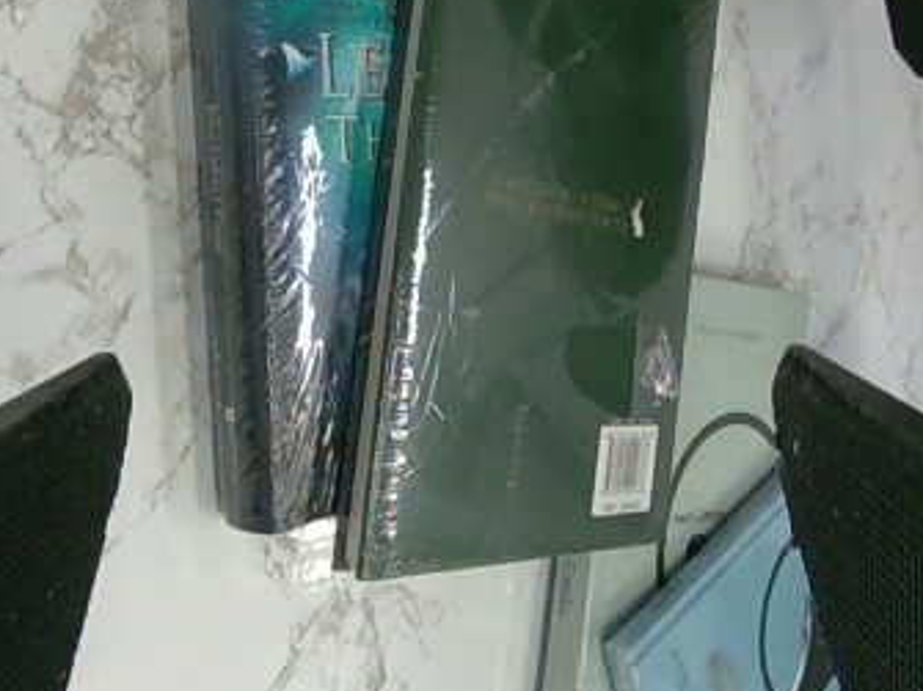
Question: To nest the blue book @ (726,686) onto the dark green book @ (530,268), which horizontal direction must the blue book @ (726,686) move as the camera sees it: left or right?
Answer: left

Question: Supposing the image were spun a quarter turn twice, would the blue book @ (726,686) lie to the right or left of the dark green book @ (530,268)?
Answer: left

